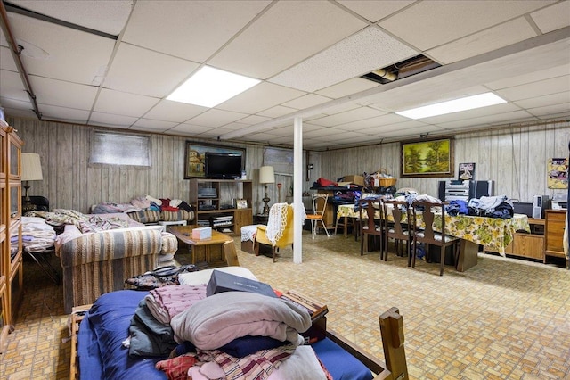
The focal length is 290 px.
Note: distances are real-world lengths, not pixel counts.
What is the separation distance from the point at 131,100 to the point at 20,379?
9.79 feet

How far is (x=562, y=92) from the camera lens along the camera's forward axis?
3.32 meters

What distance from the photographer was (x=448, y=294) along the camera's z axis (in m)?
3.16

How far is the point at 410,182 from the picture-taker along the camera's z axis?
6566mm

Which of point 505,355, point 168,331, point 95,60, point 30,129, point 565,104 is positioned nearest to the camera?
point 168,331

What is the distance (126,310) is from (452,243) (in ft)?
13.7

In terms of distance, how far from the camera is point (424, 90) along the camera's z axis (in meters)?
3.23

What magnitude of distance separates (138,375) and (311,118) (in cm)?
420

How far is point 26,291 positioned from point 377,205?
4901 millimetres

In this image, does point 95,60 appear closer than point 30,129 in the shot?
Yes

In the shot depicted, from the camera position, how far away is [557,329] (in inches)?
94.8

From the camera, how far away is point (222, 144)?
22.7ft

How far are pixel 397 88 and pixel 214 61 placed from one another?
6.37ft

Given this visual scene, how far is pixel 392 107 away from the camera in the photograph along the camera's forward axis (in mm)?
4012

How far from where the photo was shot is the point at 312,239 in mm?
6160

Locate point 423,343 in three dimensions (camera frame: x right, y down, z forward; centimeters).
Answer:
(104, 116, 220)

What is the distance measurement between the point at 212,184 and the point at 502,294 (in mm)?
5595

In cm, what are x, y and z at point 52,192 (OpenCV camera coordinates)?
(-404, 4, 505)

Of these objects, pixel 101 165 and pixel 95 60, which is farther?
pixel 101 165

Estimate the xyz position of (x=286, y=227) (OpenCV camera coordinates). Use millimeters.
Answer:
(20, 579, 4457)

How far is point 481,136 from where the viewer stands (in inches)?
215

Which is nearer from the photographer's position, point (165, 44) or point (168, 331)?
point (168, 331)

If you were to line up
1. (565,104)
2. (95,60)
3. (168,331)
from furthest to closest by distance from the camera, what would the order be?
(565,104)
(95,60)
(168,331)
